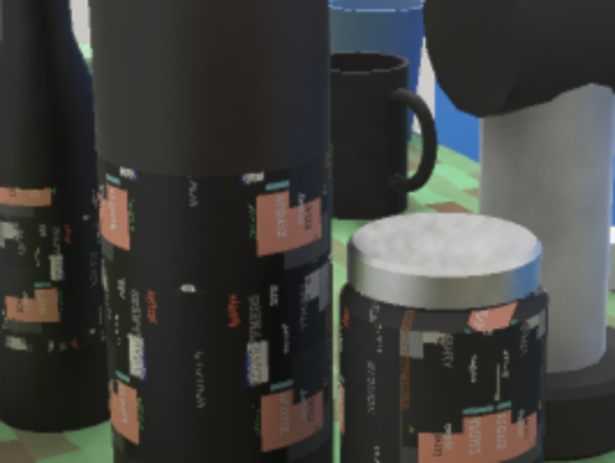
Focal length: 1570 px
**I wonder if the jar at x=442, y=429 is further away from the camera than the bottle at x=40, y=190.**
nope

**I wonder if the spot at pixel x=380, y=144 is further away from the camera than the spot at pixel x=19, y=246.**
yep

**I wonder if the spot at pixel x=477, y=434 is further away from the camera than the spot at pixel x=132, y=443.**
nope

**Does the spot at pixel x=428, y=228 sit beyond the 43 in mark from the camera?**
nope

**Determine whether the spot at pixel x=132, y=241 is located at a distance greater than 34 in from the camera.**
nope

